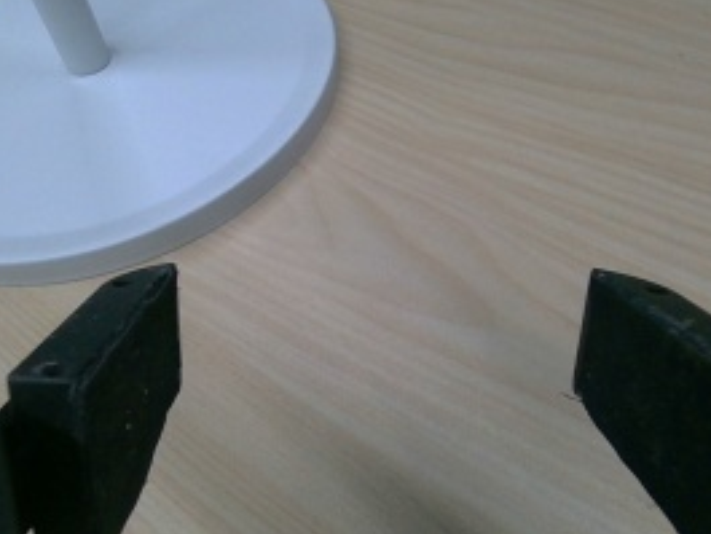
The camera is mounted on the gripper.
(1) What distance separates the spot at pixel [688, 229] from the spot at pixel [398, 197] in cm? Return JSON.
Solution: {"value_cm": 9.2}
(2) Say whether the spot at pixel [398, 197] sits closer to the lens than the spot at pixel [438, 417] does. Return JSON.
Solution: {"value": false}
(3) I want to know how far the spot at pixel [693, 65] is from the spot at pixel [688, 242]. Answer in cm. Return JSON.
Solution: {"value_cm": 9.0}
